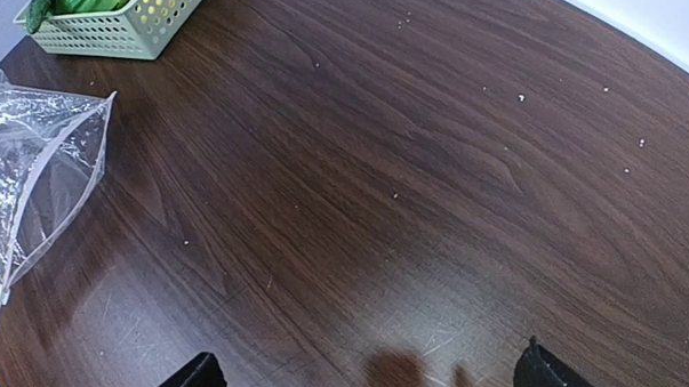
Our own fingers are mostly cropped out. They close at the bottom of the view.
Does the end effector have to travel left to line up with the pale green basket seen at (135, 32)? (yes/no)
yes
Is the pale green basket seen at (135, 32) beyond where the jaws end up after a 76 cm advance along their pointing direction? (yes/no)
no
